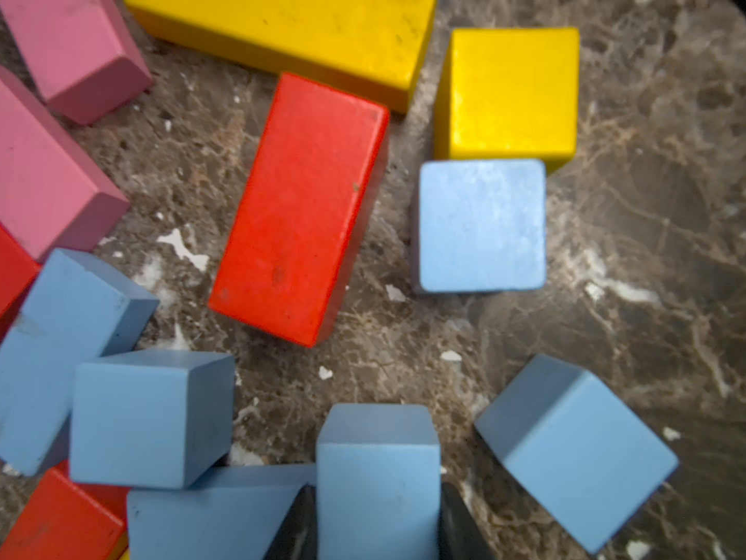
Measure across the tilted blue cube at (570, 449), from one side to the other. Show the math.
True size ≈ 3.0 cm
Edges: (529, 492), (619, 399)
Size in the image = sqrt((619 - 529)^2 + (492 - 399)^2) = 129 px
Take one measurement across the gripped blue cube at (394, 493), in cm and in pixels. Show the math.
True size ≈ 2.9 cm
Edges: (316, 495), (440, 493)
Size in the image = sqrt((440 - 316)^2 + (495 - 493)^2) = 124 px
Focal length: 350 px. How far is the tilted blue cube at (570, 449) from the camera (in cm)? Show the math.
Depth = focal length * true size / size in the image = 350 * 3.0 / 129 = 8.1 cm
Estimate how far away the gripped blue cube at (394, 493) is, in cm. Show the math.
Depth = focal length * true size / size in the image = 350 * 2.9 / 124 = 8.2 cm
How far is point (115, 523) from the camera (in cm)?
10.4
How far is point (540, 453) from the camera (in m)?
0.08
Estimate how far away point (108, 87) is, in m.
0.11
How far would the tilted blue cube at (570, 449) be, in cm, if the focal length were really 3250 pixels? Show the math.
Depth = focal length * true size / size in the image = 3250 * 3.0 / 129 = 75.6 cm
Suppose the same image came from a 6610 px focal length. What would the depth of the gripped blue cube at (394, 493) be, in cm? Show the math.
Depth = focal length * true size / size in the image = 6610 * 2.9 / 124 = 154.6 cm
